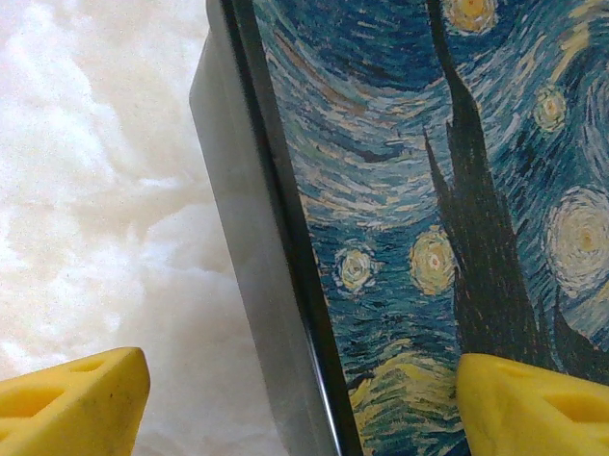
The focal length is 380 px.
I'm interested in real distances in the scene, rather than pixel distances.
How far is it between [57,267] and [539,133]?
0.527ft

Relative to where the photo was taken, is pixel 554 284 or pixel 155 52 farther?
pixel 155 52

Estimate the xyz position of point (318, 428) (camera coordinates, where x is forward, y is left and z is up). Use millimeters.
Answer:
(90, -3, -48)

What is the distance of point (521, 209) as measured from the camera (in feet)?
0.330

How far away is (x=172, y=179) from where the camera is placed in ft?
0.486

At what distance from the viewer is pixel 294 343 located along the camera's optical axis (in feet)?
0.294

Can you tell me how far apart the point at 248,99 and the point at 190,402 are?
130 mm

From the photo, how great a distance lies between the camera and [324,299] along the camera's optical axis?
80mm

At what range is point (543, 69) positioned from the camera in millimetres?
102

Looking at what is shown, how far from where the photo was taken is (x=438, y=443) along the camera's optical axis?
93 millimetres

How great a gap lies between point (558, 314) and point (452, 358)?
0.039m

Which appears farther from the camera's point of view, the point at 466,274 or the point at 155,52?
the point at 155,52

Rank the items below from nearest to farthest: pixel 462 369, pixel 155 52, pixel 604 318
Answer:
pixel 462 369, pixel 604 318, pixel 155 52

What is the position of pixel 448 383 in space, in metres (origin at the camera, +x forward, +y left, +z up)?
(0.093, -0.036, -0.039)

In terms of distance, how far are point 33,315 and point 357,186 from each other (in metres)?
0.125

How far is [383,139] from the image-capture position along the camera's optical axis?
0.276 ft

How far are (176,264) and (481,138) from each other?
4.55 inches

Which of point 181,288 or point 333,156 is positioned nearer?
point 333,156

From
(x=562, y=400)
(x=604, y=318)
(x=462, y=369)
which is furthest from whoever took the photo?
(x=604, y=318)

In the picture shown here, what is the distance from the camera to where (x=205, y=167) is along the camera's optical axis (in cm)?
15.3

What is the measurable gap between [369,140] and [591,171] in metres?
0.074

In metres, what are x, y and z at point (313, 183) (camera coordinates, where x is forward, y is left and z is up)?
(0.078, -0.002, 0.009)

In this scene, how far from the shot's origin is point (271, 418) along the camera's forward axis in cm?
16.6
